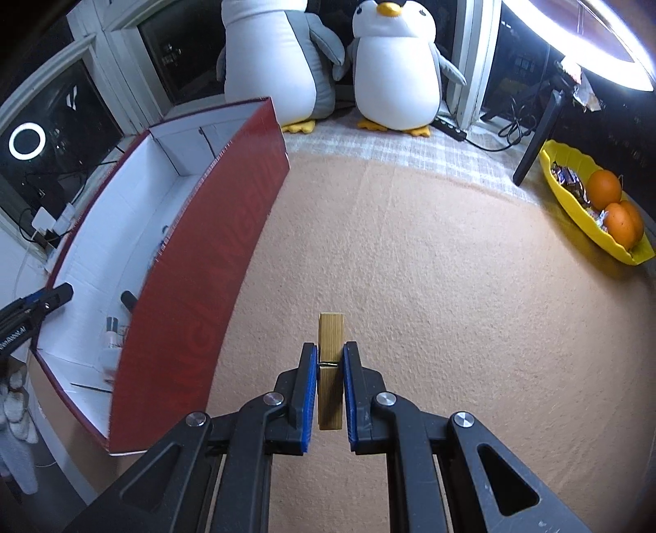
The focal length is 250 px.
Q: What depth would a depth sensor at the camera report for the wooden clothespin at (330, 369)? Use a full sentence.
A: The picture puts the wooden clothespin at (330, 369) at a depth of 4.3 inches.
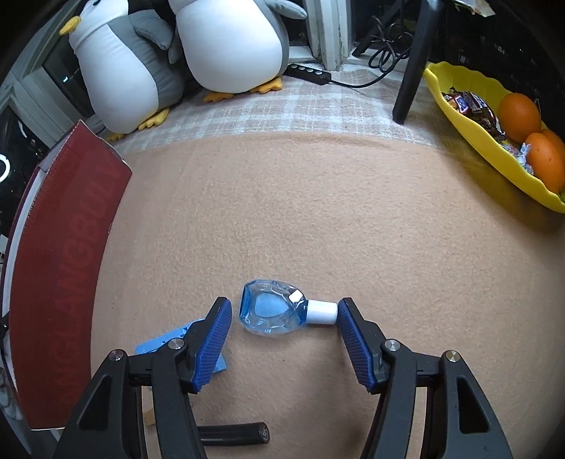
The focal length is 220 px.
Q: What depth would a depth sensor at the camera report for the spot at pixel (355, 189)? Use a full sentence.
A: The picture puts the spot at pixel (355, 189) at a depth of 6.0 inches.
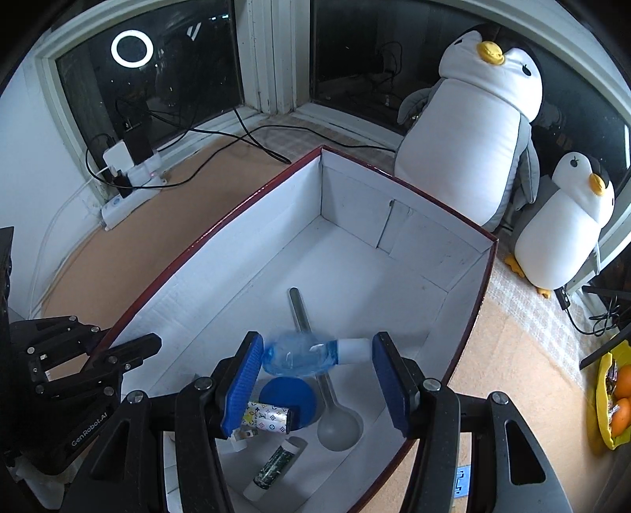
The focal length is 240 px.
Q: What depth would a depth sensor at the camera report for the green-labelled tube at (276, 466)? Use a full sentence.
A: The picture puts the green-labelled tube at (276, 466) at a depth of 6.0 inches.
